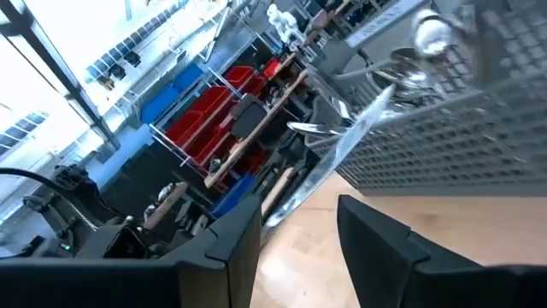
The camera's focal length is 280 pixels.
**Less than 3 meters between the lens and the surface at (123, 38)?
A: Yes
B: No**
B

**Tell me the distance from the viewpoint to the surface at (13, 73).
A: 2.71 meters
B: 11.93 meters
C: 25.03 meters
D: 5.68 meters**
A

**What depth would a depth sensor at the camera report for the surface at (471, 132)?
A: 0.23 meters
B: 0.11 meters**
A

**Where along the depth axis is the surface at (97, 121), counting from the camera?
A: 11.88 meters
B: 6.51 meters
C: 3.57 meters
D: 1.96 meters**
C

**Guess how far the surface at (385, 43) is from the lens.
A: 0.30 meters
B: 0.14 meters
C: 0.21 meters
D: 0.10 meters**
A

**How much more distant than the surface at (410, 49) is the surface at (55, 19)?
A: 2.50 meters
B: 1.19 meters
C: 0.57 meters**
A

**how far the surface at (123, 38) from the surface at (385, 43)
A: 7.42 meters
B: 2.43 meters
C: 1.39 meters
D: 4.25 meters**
D

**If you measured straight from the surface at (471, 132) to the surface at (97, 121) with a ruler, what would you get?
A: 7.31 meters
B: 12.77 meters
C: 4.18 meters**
C

